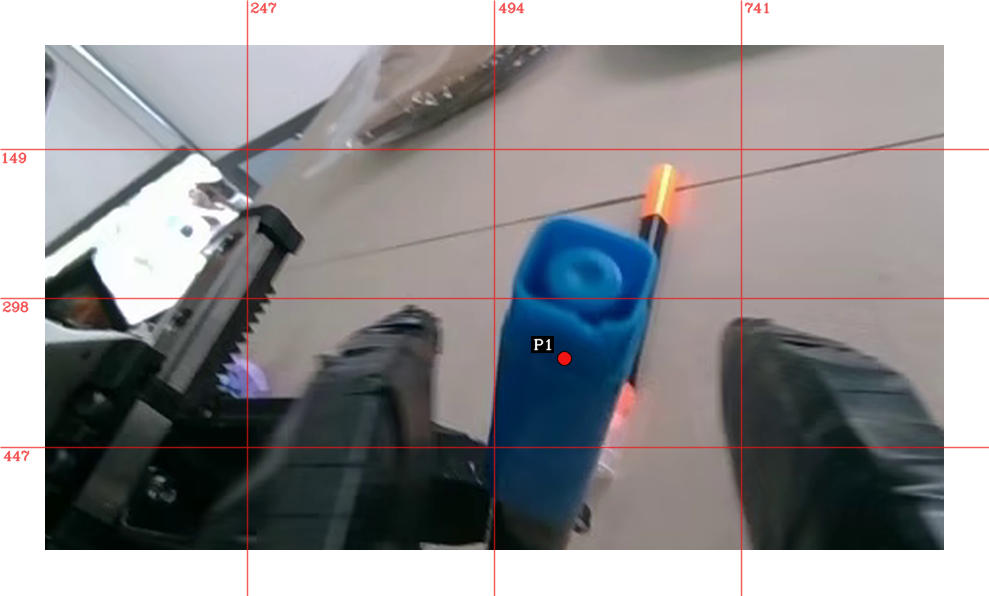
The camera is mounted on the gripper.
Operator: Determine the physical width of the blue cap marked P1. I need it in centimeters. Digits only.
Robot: 1.5
